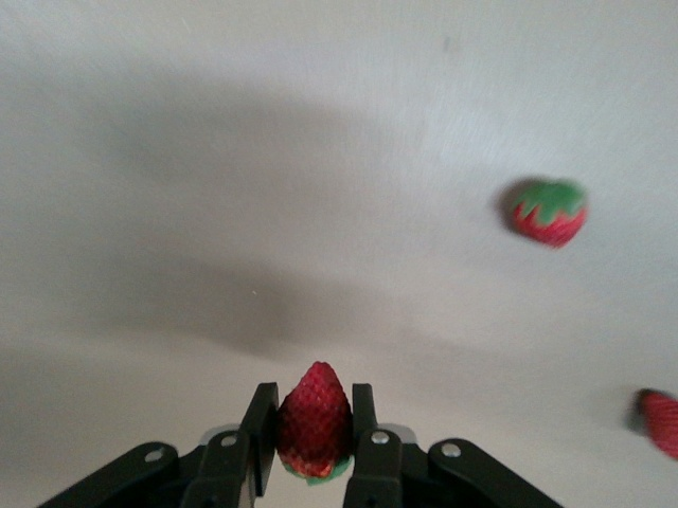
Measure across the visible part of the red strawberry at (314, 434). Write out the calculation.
Real span ≈ 3.8 cm
Opposite edges: (314, 363), (314, 477)
Apparent span = 477 − 363 = 114 px
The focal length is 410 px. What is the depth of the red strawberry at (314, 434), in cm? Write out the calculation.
Depth = focal length × real span ÷ apparent span = 410 × 3.8 ÷ 114 = 13.7 cm
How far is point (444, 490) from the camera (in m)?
0.102
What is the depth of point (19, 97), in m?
0.183
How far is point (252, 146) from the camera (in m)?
0.192
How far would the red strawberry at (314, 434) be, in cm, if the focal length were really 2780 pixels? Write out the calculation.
Depth = focal length × real span ÷ apparent span = 2780 × 3.8 ÷ 114 = 92.7 cm
